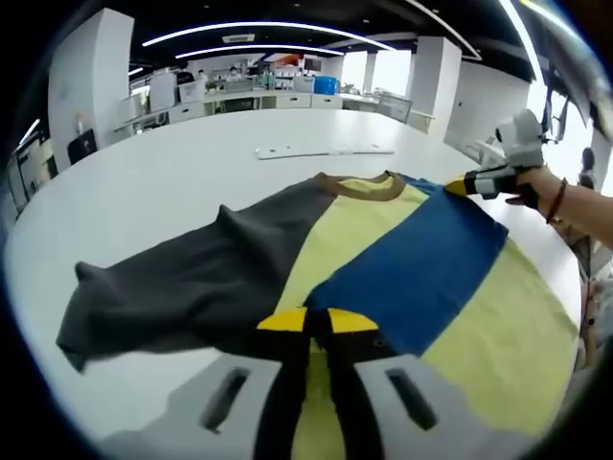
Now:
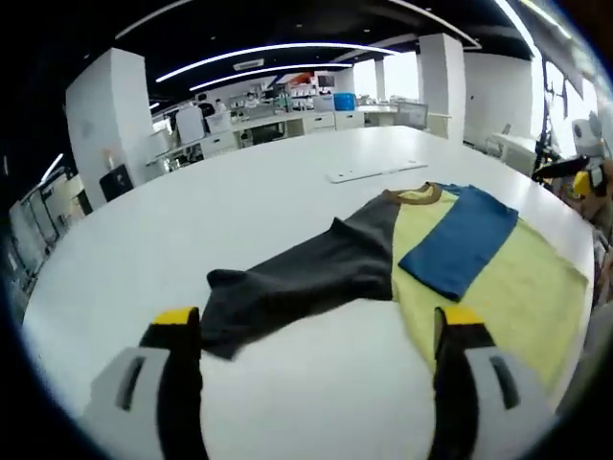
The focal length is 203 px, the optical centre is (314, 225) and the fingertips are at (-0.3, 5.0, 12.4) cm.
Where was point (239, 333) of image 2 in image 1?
[83, 345]
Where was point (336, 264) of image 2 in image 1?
[189, 284]
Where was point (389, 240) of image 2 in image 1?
[292, 251]
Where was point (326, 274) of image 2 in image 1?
[169, 296]
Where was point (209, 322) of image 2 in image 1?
[65, 324]
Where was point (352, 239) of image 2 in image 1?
[237, 241]
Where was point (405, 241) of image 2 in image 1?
[322, 257]
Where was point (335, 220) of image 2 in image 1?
[222, 210]
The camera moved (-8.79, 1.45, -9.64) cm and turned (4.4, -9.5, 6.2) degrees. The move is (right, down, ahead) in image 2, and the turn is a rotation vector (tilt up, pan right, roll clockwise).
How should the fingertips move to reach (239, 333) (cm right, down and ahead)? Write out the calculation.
Match in image 1: (83, 345)
Lens distortion: too large to triangulate
Depth ≈ 16.8 cm
Right of the camera ≈ -7.3 cm
Down from the camera ≈ 10.5 cm
Offset = (right, down, depth) - fingertips = (-7.3, 10.5, 16.8) - (-0.3, 5.0, 12.4) = (-7.0, 5.5, 4.4) cm
Between the fingers? no
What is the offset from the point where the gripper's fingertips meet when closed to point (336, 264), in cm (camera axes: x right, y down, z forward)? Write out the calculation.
Match in image 1: (189, 284)
Lens distortion: too large to triangulate
Depth ≈ 23.1 cm
Right of the camera ≈ 2.5 cm
Down from the camera ≈ 4.6 cm
Offset = (right, down, depth) - fingertips = (2.5, 4.6, 23.1) - (-0.3, 5.0, 12.4) = (2.8, -0.4, 10.7) cm
Between the fingers? no
